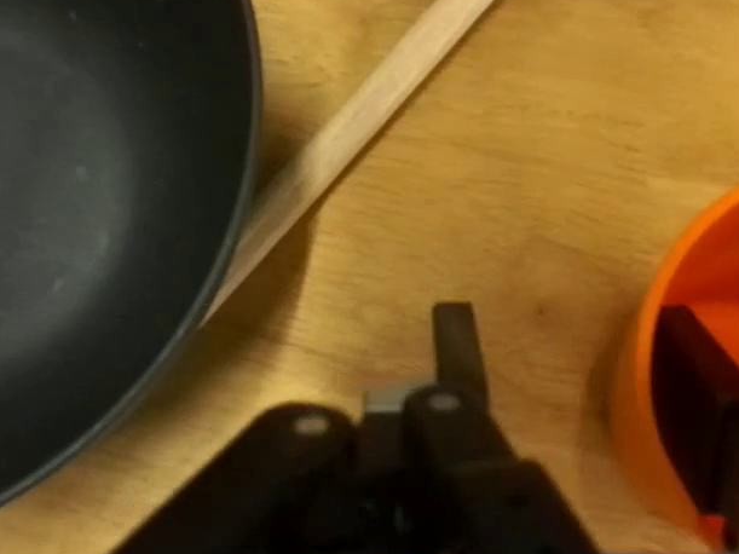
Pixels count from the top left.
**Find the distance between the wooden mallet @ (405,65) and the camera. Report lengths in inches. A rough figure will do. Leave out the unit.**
9

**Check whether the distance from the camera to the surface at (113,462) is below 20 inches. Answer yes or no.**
Yes

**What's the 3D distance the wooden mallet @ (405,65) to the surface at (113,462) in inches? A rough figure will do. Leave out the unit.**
5

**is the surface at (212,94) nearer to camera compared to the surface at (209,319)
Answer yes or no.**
Yes

